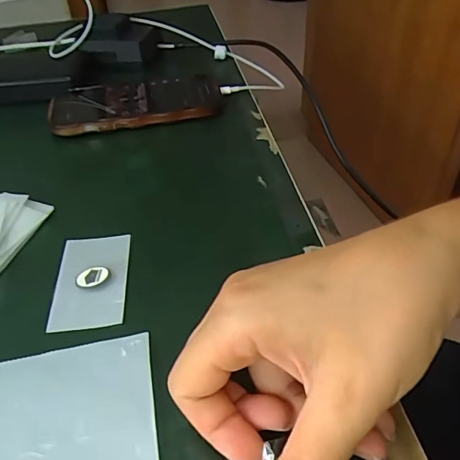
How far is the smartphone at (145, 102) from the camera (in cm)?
43.4
